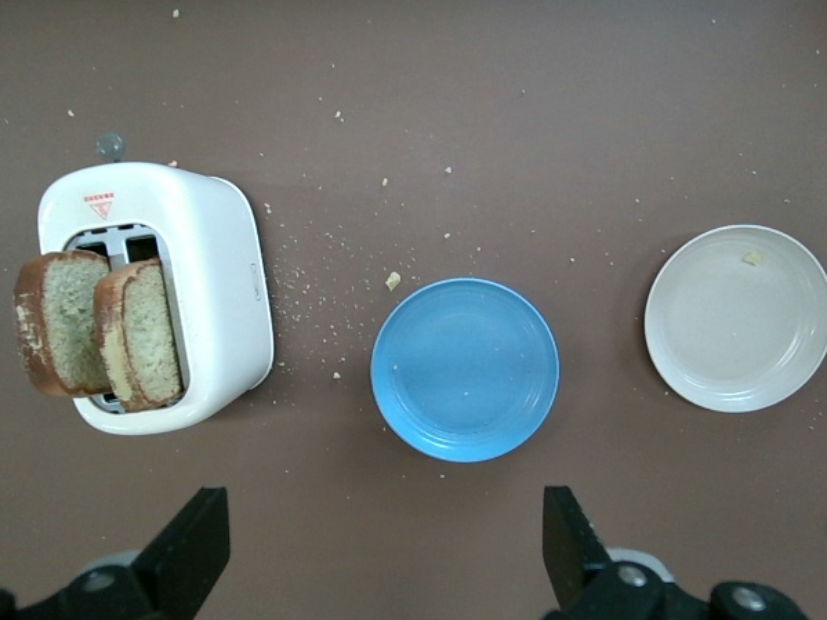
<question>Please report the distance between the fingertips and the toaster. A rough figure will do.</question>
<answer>357 millimetres</answer>
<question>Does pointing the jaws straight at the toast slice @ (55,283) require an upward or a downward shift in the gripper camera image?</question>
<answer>Up</answer>
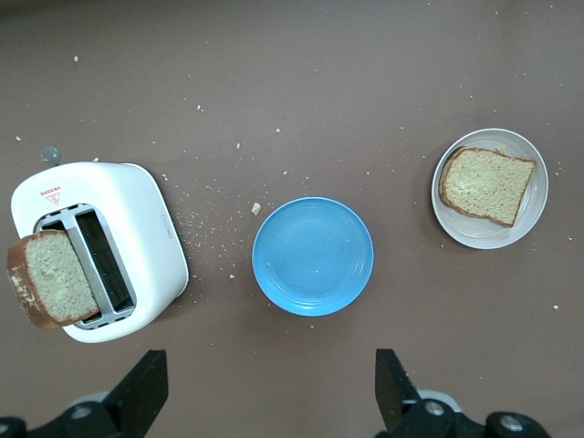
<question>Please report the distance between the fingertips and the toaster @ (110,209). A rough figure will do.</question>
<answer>336 millimetres</answer>
